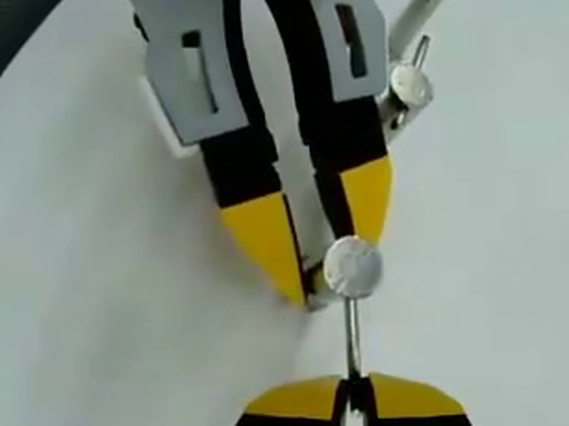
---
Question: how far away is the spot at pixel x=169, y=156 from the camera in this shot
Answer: 18.2 centimetres

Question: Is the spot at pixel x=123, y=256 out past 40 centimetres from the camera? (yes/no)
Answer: no

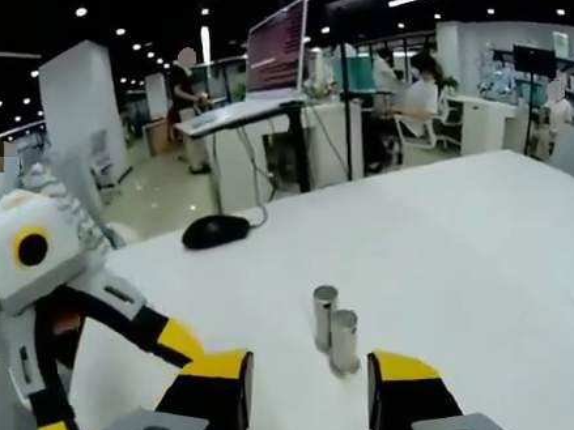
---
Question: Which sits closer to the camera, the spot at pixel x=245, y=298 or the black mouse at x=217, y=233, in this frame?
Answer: the spot at pixel x=245, y=298

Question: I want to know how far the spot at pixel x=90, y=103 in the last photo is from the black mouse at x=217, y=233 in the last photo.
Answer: 413.2 centimetres

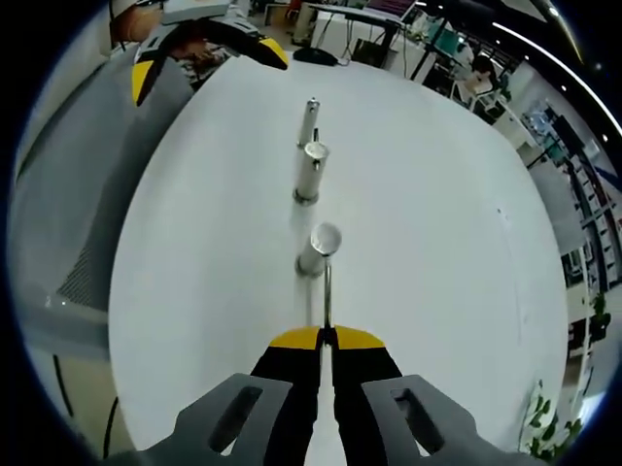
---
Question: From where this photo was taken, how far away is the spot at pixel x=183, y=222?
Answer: 16.6 centimetres

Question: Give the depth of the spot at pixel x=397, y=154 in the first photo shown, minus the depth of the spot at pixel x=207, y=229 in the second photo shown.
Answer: -20.8 centimetres

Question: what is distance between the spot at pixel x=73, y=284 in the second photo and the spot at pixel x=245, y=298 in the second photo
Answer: 19.2 centimetres

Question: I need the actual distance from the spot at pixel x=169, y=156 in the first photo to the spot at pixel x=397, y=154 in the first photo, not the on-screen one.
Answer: 11.8 centimetres

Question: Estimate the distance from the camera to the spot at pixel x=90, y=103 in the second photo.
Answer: 302.7 centimetres

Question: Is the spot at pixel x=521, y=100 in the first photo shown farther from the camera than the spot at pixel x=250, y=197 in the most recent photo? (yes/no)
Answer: yes

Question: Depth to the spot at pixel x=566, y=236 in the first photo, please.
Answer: 21.2 centimetres

